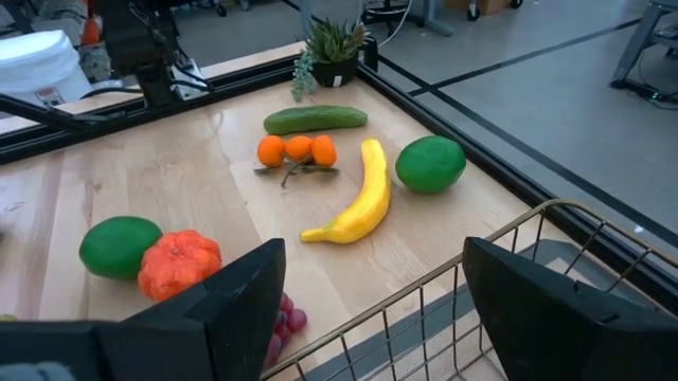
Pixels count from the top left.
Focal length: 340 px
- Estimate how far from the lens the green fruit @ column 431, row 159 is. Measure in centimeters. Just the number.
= 39.5
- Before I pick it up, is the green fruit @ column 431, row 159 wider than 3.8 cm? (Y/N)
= Y
